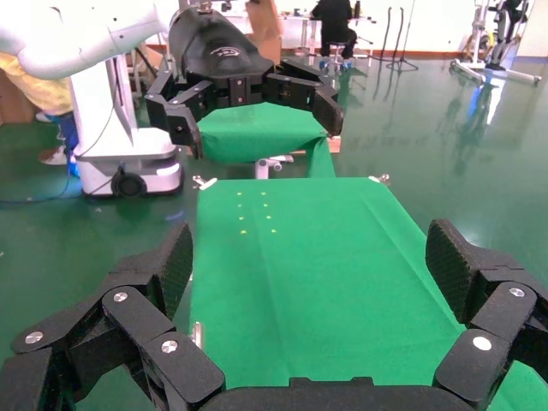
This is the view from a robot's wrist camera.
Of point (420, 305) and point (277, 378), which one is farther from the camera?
point (420, 305)
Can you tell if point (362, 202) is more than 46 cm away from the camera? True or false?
true
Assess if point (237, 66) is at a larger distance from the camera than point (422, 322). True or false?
false
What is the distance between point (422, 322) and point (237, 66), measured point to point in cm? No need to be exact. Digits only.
55
